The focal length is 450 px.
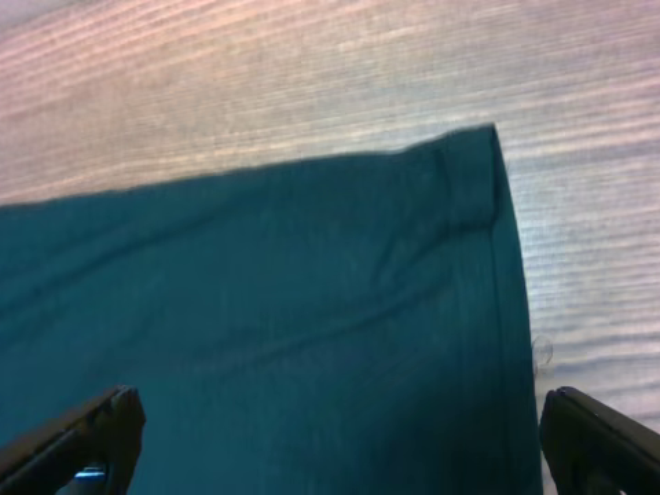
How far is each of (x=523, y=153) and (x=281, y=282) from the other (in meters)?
0.134

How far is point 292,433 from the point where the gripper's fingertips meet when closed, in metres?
0.130

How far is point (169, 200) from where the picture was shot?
25.8 centimetres

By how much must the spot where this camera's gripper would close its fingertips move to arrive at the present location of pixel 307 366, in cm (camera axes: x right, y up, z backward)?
(-1.3, -2.3, -12.2)

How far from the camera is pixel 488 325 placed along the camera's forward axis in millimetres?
198

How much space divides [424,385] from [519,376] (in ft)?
0.135

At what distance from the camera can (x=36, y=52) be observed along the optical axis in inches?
12.42

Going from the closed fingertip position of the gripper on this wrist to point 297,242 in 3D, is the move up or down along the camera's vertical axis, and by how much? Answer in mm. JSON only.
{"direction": "up", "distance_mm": 37}

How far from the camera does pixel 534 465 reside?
7.17 inches

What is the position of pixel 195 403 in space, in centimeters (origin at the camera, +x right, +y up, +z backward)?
(-6.8, -7.9, -22.8)

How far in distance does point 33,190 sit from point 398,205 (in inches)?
9.24

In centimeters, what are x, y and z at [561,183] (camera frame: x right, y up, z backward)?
(10.8, 3.0, -20.3)

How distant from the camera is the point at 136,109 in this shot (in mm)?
280

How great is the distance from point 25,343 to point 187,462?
0.125m

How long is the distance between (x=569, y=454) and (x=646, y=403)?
12.8cm

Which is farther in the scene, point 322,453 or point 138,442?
point 322,453

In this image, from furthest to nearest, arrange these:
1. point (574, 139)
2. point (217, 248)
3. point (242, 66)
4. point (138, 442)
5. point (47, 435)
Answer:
point (242, 66)
point (217, 248)
point (574, 139)
point (138, 442)
point (47, 435)

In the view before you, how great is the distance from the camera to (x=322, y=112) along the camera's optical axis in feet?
0.802

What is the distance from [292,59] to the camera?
257 millimetres

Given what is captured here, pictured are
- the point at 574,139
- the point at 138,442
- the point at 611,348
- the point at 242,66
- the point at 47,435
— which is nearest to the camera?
the point at 47,435

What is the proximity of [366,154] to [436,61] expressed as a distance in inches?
2.46

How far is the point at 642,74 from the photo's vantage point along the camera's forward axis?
204 millimetres

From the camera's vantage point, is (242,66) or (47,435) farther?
(242,66)

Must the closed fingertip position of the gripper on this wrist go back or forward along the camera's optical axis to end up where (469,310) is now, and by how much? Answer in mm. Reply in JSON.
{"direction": "forward", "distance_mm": 107}

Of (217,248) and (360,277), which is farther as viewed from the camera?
(217,248)

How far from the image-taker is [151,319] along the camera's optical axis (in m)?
0.244

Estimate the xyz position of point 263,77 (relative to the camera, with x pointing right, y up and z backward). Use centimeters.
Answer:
(-3.9, 9.9, -26.0)
